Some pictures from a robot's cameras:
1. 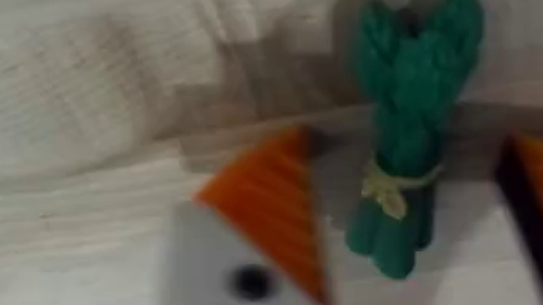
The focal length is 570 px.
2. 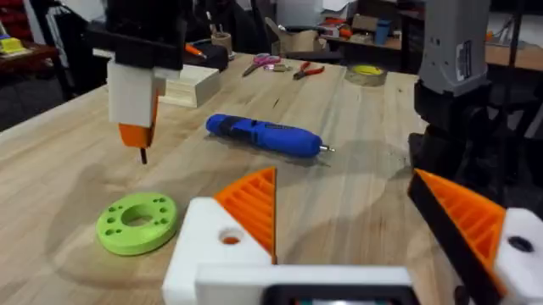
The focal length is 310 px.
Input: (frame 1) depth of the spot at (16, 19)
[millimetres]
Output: The spot at (16, 19) sits about 163 mm away.
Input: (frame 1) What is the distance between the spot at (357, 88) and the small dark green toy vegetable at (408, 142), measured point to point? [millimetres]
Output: My estimate is 23 mm.
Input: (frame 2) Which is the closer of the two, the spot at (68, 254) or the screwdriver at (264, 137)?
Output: The closer one is the spot at (68, 254).
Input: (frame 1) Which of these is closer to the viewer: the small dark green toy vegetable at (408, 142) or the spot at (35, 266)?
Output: The closer one is the small dark green toy vegetable at (408, 142).
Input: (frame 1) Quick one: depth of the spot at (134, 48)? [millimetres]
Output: Somewhere near 168 mm.
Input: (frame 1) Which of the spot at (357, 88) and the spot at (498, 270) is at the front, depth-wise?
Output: Looks like the spot at (357, 88).
